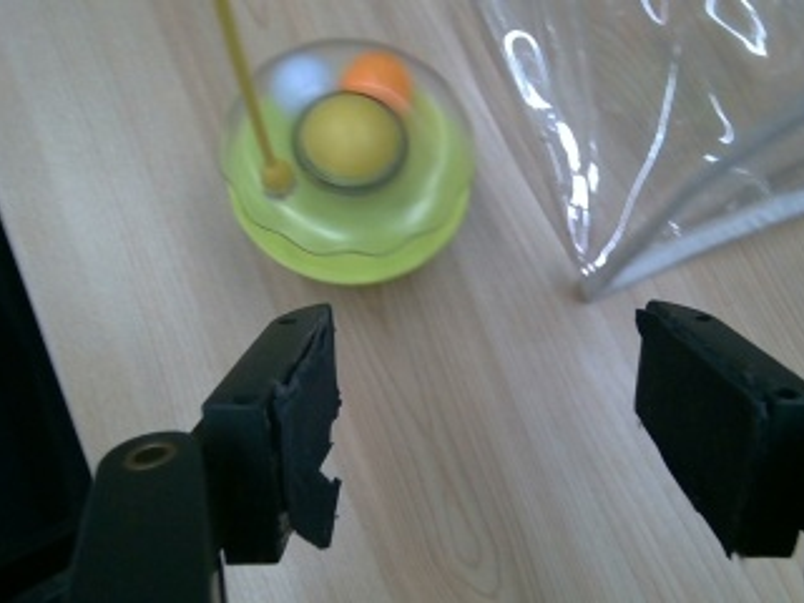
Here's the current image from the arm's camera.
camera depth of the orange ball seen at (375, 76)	18cm
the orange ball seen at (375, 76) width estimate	2cm
